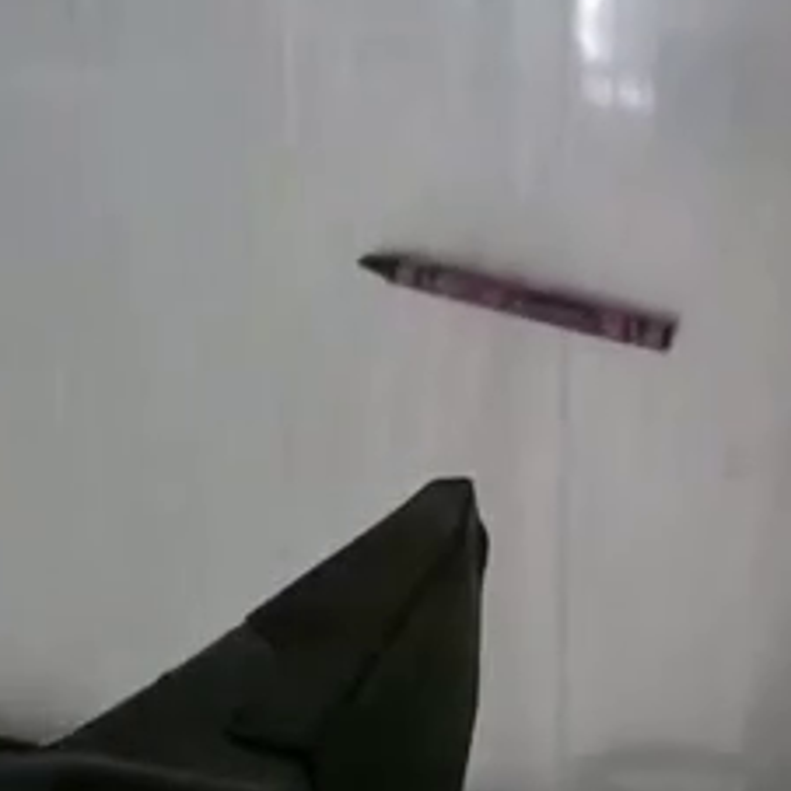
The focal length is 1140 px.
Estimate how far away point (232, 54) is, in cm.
31.4
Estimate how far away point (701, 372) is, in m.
0.31
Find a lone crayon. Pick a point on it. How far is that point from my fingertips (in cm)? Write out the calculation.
Where the fingertips would meet: at (664, 538), depth: about 11.0 cm
Lone crayon: at (519, 306), depth: about 31.3 cm
Ahead = object depth - fingertip depth = 31.3 - 11.0 = 20.3 cm
Right of the fingertips: about -2.1 cm
Down from the fingertips: about -2.8 cm
Distance = sqrt(ahead^2 + right^2 + down^2) = sqrt(20.3^2 + (-2.1)^2 + (-2.8)^2) = 20.6 cm
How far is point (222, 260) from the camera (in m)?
0.33
